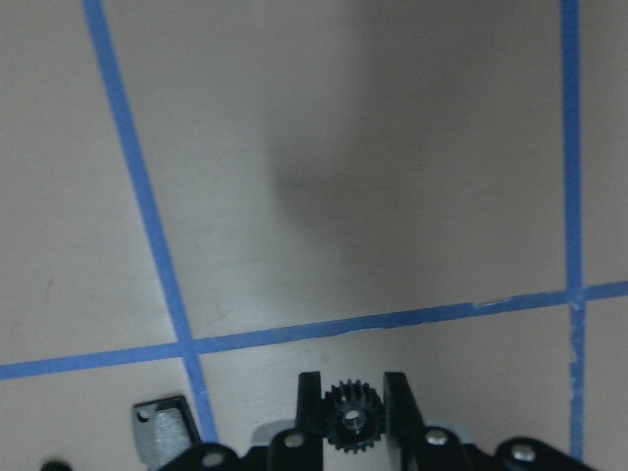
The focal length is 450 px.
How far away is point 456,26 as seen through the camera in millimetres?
235

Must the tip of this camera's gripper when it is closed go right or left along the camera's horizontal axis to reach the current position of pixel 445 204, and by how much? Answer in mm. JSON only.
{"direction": "right", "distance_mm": 61}

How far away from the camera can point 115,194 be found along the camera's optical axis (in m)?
0.25

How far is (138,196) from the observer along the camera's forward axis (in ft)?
0.83

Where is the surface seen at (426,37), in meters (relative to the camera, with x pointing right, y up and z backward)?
(0.056, 0.103, -0.236)

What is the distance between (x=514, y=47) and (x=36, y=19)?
0.25 meters

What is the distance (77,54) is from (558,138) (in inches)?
10.30

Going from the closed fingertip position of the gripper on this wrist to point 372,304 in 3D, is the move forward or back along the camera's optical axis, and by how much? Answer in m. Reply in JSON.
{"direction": "forward", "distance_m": 0.115}

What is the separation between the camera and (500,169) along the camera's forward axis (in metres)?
0.26

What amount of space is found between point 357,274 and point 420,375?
81 millimetres

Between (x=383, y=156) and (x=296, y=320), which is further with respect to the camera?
(x=296, y=320)

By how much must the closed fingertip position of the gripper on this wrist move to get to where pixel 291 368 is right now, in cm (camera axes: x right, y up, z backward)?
(-2.8, -2.5, -12.4)

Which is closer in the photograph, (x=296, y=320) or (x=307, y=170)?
(x=307, y=170)

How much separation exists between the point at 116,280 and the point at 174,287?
3.3cm

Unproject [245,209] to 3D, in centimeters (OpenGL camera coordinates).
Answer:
(-4.1, 1.4, -25.6)

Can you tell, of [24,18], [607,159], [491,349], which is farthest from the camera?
[491,349]

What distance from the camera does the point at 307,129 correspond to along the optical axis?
246 millimetres

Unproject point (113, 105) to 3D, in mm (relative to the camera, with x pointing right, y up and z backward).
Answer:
(-108, 68, -239)

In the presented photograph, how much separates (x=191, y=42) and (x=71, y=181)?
0.10 meters

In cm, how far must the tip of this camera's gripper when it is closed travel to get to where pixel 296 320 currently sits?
11.8

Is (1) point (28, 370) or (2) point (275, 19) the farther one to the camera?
(1) point (28, 370)

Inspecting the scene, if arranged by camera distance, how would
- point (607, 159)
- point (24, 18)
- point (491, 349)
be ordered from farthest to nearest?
point (491, 349), point (607, 159), point (24, 18)

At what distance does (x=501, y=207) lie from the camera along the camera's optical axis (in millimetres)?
263

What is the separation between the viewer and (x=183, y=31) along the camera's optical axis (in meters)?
0.23

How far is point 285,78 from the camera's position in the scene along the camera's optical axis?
9.40 inches

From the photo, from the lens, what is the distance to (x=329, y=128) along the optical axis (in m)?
0.25

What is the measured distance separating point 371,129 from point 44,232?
192mm
